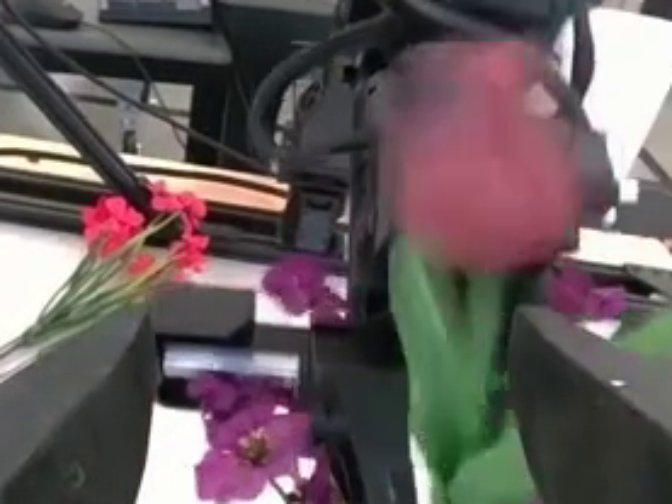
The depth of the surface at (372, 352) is 9.7 in.
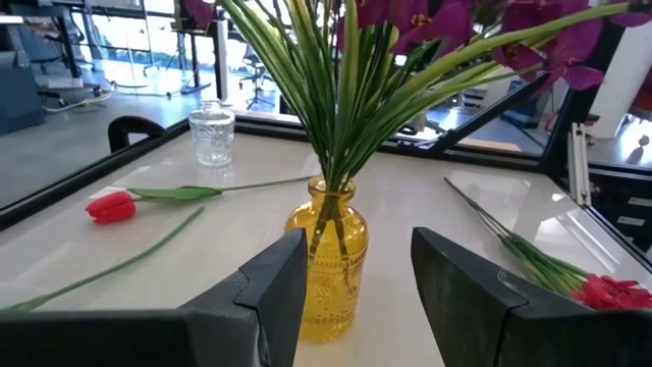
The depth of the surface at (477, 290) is 2.6 in.
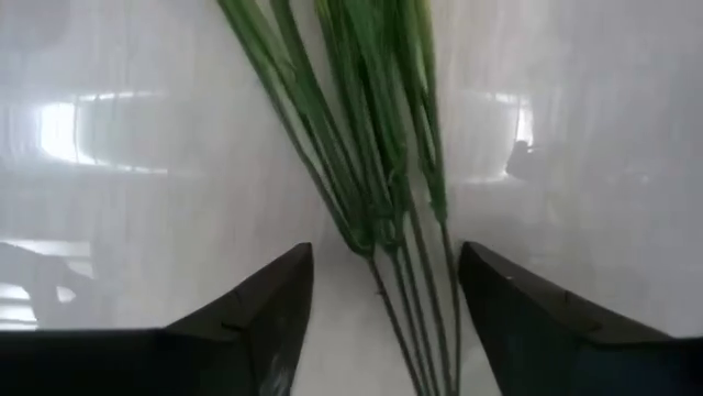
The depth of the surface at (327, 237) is 3.8 in.
